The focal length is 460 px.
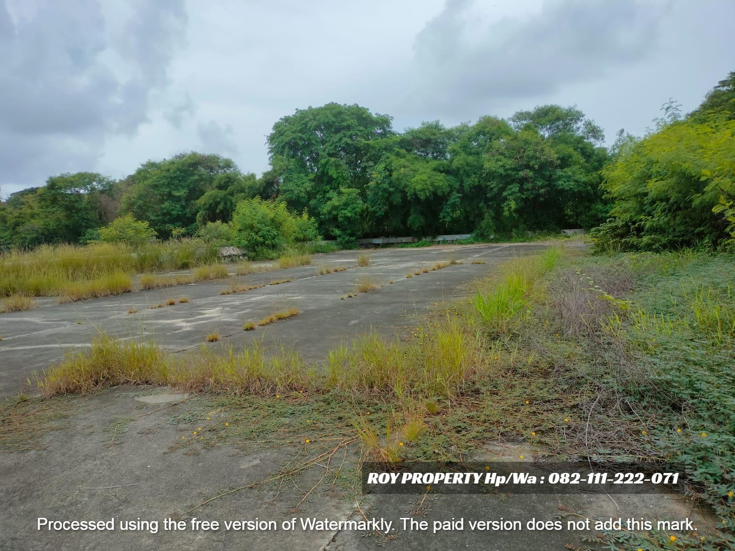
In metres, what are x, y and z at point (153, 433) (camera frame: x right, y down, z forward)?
(-1.28, 0.95, 2.74)

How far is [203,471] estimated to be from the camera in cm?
226

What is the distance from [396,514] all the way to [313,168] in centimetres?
3014

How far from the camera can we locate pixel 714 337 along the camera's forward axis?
10.6ft

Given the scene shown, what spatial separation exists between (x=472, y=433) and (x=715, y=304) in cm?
294

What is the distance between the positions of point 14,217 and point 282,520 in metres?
40.1

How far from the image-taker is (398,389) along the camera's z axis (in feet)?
9.88

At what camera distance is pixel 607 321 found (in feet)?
13.9

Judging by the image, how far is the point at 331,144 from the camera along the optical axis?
29.5m

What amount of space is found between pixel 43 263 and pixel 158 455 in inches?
464

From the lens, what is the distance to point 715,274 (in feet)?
18.1

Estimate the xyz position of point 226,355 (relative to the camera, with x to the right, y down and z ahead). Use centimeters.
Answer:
(-131, 74, 423)

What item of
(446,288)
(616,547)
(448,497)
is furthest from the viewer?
(446,288)

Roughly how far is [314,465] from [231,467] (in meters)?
0.42

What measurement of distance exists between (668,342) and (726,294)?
6.50 feet

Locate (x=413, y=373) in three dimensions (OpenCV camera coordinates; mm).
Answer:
(320, 688, 3217)

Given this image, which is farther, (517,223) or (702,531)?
(517,223)

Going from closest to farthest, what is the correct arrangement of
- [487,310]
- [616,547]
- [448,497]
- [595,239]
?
[616,547], [448,497], [487,310], [595,239]

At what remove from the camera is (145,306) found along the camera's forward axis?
312 inches

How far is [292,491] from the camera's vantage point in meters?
2.04

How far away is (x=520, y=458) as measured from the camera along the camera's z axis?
86.7 inches

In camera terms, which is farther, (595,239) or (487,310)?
(595,239)

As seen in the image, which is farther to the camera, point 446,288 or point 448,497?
point 446,288
